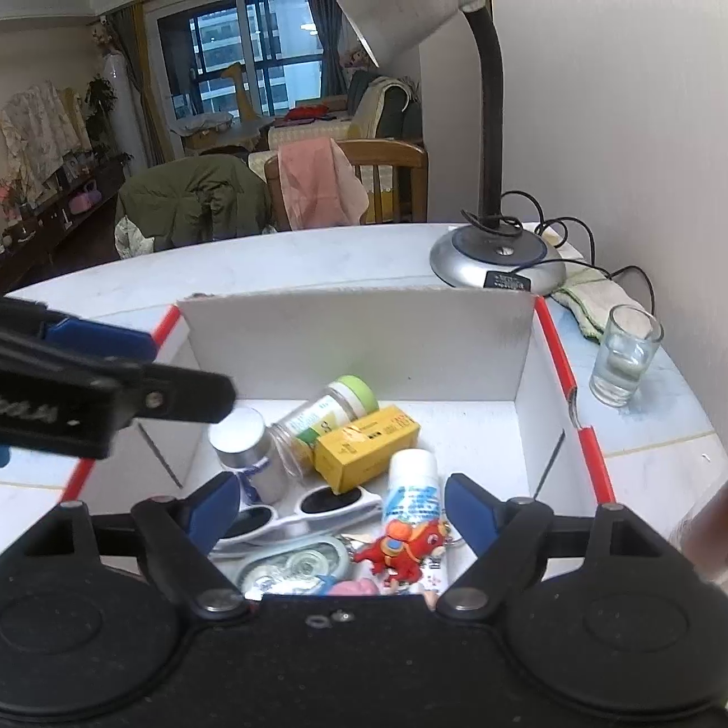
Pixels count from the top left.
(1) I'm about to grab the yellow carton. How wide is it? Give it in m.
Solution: 0.041 m
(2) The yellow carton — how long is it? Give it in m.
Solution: 0.078 m
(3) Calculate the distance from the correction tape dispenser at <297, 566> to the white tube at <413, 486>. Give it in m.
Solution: 0.090 m
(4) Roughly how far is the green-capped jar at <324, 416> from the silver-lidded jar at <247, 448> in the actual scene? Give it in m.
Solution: 0.067 m
